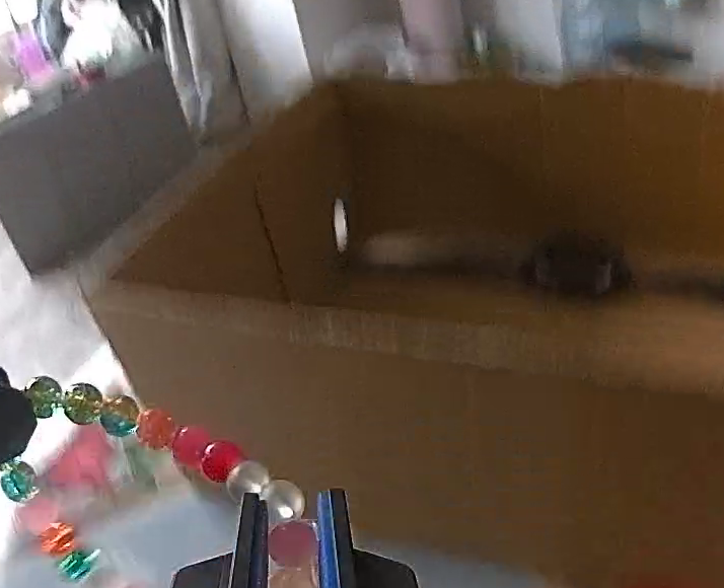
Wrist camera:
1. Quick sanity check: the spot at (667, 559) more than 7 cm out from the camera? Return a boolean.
True
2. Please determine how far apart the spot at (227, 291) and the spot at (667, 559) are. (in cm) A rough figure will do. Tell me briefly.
roughly 21 cm
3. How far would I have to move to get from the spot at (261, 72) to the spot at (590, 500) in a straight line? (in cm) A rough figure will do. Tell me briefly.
Approximately 188 cm.
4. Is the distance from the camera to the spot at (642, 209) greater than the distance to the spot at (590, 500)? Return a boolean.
True
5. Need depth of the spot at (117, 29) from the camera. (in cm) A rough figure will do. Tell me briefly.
The camera is 147 cm from the spot at (117, 29).
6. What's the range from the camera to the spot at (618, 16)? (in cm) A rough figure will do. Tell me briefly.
Approximately 171 cm.
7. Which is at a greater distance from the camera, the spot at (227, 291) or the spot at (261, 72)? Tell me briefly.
Farther: the spot at (261, 72)
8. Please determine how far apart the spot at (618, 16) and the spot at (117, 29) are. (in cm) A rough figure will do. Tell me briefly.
Straight line: 147 cm.
